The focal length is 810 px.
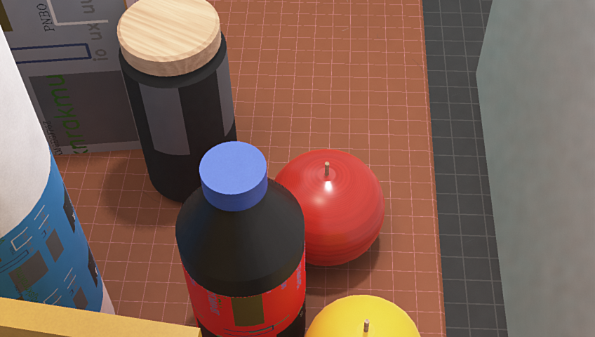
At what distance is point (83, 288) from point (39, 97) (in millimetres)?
158

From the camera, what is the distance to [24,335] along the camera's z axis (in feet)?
0.795

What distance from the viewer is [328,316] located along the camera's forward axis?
1.389ft

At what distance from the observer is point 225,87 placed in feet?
1.548

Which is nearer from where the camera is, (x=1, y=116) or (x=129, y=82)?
(x=1, y=116)

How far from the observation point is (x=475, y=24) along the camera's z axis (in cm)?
156.3

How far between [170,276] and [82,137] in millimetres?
121

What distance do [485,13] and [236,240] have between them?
131.7 cm

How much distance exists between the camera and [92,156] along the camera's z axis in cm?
56.2

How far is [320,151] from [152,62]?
0.377ft

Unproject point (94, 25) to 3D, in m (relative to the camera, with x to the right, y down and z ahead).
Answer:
(-0.119, -0.083, 0.473)

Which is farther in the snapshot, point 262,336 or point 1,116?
point 262,336

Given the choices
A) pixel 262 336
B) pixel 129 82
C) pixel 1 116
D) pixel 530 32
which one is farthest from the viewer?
pixel 530 32

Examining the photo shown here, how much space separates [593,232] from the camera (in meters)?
0.803

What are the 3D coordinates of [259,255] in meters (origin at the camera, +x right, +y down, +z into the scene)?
(-0.017, 0.041, 0.376)

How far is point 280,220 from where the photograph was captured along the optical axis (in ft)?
1.247

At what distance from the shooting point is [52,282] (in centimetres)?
38.1
